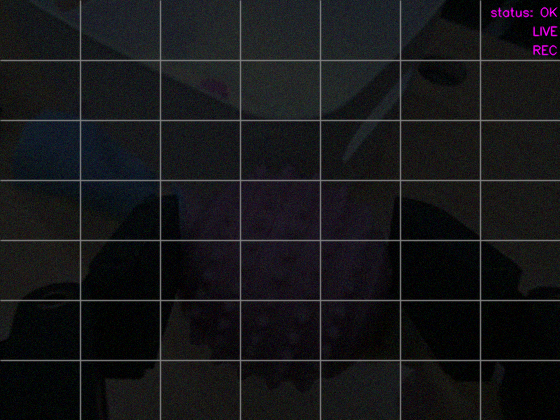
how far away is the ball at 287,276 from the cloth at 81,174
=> 67 millimeters
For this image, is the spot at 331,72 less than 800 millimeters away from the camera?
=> yep
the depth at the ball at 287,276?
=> 87 millimeters
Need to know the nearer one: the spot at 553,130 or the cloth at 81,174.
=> the cloth at 81,174
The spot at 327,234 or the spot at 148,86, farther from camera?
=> the spot at 148,86
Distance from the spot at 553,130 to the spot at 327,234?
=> 379 millimeters
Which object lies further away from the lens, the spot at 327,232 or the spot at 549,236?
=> the spot at 549,236
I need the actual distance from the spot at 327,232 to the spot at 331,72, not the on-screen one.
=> 280 millimeters
